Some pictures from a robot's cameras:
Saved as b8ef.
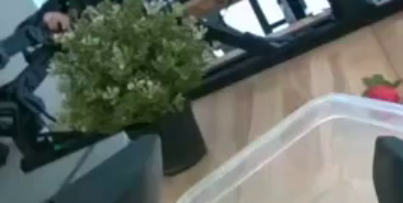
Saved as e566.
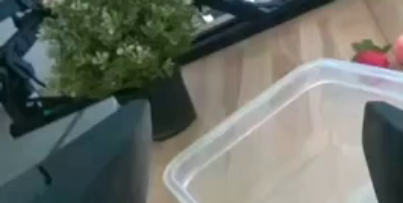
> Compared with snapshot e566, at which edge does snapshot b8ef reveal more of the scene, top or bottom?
top
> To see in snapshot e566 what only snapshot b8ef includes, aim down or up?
up
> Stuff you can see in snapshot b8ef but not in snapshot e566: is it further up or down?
up
